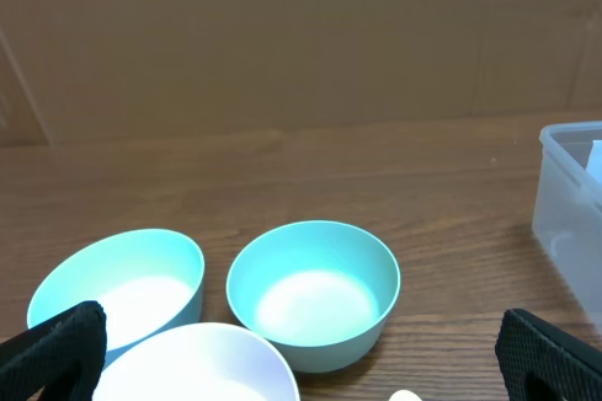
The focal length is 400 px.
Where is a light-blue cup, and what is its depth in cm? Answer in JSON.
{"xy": [313, 277], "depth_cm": 33.2}
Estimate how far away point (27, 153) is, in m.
0.61
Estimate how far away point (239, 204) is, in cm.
44.6
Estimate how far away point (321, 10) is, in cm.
52.7
